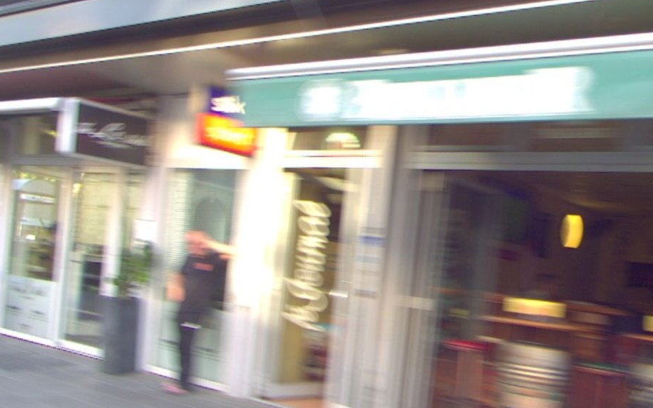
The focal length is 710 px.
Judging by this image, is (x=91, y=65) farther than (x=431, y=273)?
Yes

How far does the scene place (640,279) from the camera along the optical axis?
13036 millimetres

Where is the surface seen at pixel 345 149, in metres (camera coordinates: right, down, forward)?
(0.19, -0.48, 6.78)

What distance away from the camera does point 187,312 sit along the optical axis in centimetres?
746

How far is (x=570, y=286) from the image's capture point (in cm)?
1268

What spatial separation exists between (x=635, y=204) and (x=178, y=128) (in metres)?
7.37

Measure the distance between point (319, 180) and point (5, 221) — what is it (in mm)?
5247

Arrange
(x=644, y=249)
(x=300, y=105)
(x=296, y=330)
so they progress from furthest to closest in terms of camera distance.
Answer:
(x=644, y=249), (x=296, y=330), (x=300, y=105)

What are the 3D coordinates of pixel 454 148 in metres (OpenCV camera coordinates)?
(1.05, -0.44, 5.84)

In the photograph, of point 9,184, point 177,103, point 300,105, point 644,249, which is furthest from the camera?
point 644,249

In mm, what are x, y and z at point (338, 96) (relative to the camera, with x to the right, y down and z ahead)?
(83, -584, 4247)

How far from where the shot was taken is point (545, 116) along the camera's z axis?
10.9ft

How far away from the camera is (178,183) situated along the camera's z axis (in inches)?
329

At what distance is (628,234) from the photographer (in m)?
13.3

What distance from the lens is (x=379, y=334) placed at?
19.7ft

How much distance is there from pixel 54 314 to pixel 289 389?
3.77 metres

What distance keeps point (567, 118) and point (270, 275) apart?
4.46 m

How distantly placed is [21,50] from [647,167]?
665cm

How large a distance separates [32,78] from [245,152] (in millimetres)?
3009

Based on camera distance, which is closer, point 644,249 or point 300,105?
point 300,105

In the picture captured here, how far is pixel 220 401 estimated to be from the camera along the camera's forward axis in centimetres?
700

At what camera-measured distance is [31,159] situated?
10.4 meters
